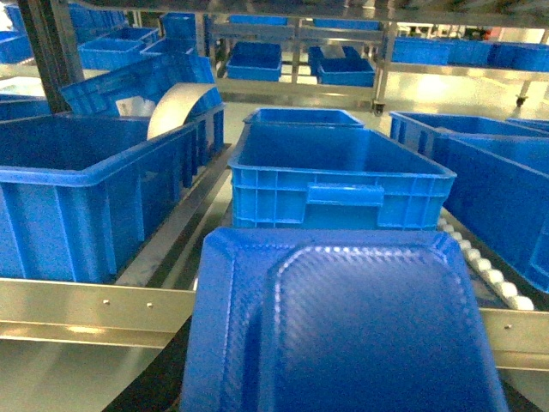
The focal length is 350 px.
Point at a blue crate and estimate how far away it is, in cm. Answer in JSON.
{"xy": [273, 159], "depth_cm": 87.1}
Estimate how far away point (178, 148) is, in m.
0.71
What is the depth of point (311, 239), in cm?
8.3
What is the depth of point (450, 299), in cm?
7.5
